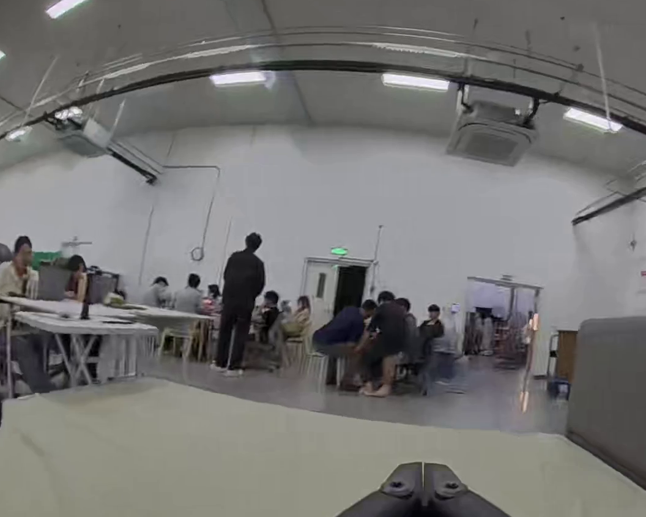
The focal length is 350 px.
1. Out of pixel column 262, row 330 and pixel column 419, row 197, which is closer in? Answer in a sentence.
For pixel column 262, row 330 versus pixel column 419, row 197, closer to the camera is pixel column 262, row 330.
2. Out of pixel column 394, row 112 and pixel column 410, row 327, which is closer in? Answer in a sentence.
For pixel column 394, row 112 versus pixel column 410, row 327, closer to the camera is pixel column 410, row 327.
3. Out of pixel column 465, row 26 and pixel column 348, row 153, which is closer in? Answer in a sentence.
For pixel column 465, row 26 versus pixel column 348, row 153, closer to the camera is pixel column 465, row 26.
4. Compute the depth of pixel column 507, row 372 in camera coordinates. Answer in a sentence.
Pixel column 507, row 372 has a depth from the camera of 635 cm.
